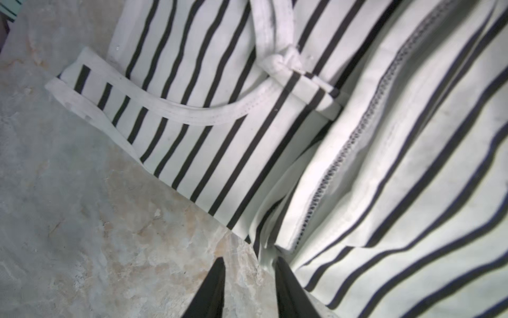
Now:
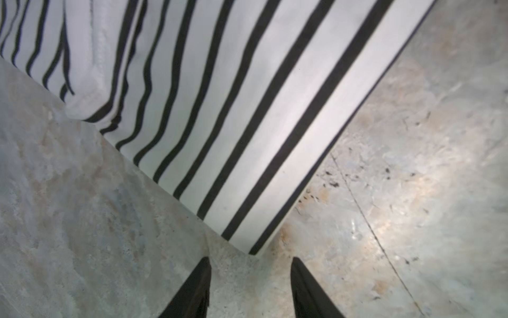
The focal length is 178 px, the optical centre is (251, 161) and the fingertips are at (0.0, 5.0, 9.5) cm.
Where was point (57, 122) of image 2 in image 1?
[164, 220]
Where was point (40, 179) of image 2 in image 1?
[124, 263]
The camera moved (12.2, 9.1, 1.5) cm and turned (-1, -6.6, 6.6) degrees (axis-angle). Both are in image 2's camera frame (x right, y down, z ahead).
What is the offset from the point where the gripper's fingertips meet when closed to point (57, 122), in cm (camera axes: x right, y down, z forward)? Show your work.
In image 1: (164, 220)
Lens distortion: small
Corrected for the turn = (164, 220) rotated by (1, 6.6, -6.6) degrees = (195, 222)
Parallax in x = 195 − 57 = 138 px
Pixels from centre = 195 − 251 = -56 px
Depth = (focal length × move right − pixels from centre × move ahead) / parallax = (178 × 12.2 − (-56) × 1.5) / 138 = (2171.6 − (-84)) / 138 = 2255.6 / 138 = 16.3 cm
Right of the camera ≈ -17.8 cm
Down from the camera ≈ -3.4 cm
From the fingertips = (right, down, depth) − fingertips = (-17.8, -3.4, 16.3) − (0.0, 5.0, 9.5) = (-17.8, -8.4, 6.8) cm
Would closing now pinch that exact spot? no
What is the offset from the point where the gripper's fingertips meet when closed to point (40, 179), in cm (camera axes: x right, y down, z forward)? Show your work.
In image 1: (124, 263)
Lens distortion: small
Corrected for the turn = (124, 263) rotated by (1, 6.6, -6.6) degrees = (165, 264)
Parallax in x = 165 − 40 = 125 px
Pixels from centre = 165 − 251 = -86 px
Depth = (focal length × move right − pixels from centre × move ahead) / parallax = (178 × 12.2 − (-86) × 1.5) / 125 = (2171.6 − (-129)) / 125 = 2300.6 / 125 = 18.4 cm
Right of the camera ≈ -21.9 cm
Down from the camera ≈ 1.7 cm
From the fingertips = (right, down, depth) − fingertips = (-21.9, 1.7, 18.4) − (0.0, 5.0, 9.5) = (-21.9, -3.3, 8.9) cm
Would closing now pinch that exact spot? no
